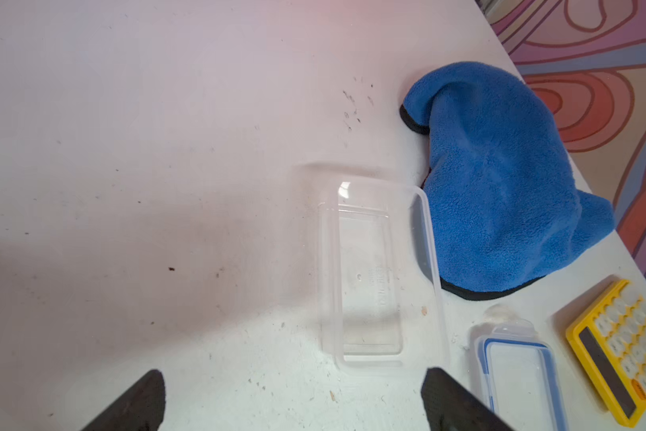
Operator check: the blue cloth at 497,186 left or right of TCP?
right
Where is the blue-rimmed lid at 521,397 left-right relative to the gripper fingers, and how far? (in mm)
204 millimeters to the right
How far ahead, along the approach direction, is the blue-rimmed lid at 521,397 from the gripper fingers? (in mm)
89 millimeters
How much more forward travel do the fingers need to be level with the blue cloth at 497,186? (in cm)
19.3 centimeters
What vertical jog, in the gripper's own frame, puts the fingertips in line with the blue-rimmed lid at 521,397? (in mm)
140 millimeters down
